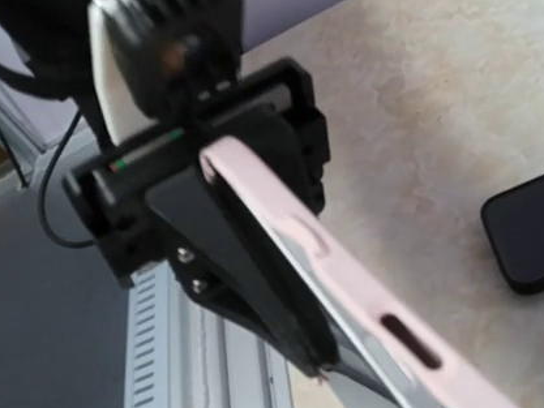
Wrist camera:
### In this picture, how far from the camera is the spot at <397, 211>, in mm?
462 mm.

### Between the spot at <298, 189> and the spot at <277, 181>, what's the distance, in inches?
1.5 in.

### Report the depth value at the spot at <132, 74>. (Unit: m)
0.178 m.

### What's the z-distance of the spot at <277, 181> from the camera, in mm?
193 mm.

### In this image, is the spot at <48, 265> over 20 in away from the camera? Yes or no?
Yes.

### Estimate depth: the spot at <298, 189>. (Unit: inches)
9.1 in.

